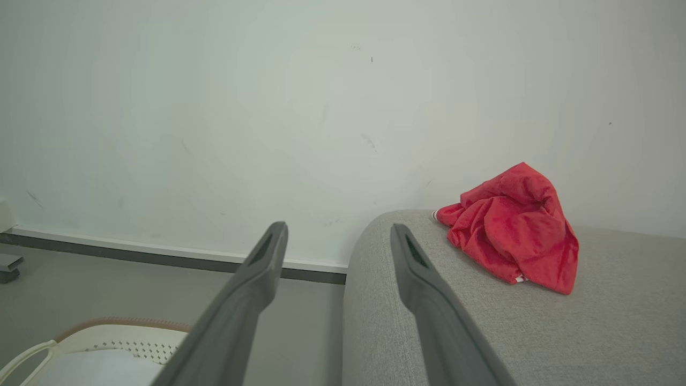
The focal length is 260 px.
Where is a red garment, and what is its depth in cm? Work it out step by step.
Position in the image: (511, 229)
Endpoints: (484, 182), (538, 283)
Size in pixels = sqrt((538 - 484)^2 + (283 - 182)^2) = 115 px
Actual size ≈ 14.7 cm
Depth = focal length * actual size / size in pixels = 260 * 14.7 / 115 = 33.2 cm
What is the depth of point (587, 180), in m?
0.614
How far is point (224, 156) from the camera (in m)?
0.620
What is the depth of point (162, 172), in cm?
64.3
